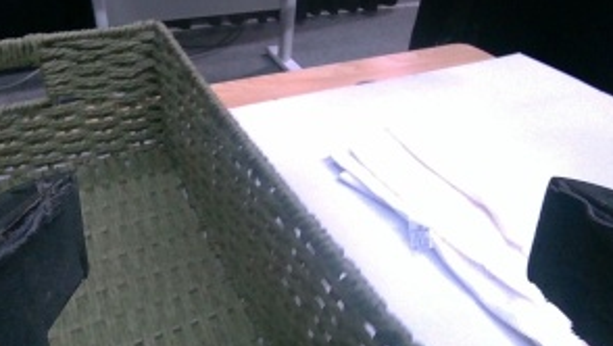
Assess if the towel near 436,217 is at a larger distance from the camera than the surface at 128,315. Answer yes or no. yes
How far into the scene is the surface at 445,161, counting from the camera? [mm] ~414 mm
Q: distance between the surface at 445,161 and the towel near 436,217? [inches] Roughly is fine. ~3 in
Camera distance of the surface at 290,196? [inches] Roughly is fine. ~8 in
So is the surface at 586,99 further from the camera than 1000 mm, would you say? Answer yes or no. no
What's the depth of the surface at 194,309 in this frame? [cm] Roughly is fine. ~28 cm
